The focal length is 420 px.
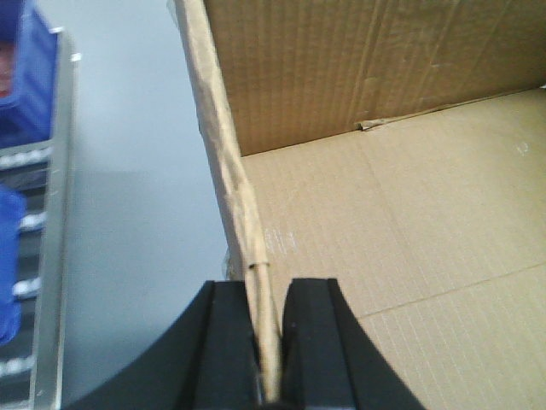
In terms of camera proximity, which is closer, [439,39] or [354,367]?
[354,367]

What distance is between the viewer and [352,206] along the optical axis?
0.313 m

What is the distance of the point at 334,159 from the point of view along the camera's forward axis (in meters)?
0.334

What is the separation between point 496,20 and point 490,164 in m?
0.107

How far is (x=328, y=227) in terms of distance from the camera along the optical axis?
31.0 cm

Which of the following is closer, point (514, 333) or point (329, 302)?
point (329, 302)

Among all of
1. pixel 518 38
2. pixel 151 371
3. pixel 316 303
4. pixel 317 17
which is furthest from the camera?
pixel 518 38

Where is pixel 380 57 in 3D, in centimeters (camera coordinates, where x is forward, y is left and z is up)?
(28.4, -7.9, 8.6)

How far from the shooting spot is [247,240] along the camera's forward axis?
0.105 metres

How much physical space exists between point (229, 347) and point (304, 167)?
0.258m

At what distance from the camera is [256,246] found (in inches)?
4.12

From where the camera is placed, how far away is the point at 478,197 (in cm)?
31.9

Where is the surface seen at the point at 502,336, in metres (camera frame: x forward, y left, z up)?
(0.282, -0.159, -0.100)

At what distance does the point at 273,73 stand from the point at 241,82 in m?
0.021

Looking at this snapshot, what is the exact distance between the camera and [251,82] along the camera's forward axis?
0.276m

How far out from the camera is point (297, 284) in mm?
104

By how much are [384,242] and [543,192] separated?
14.1 centimetres

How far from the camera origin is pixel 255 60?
0.851 feet

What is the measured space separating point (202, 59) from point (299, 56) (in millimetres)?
166

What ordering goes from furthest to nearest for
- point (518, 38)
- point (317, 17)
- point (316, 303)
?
point (518, 38) → point (317, 17) → point (316, 303)

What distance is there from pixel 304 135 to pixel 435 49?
0.362ft

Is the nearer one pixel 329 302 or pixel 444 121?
pixel 329 302

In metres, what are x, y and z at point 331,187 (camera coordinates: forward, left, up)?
(0.322, -0.053, -0.001)
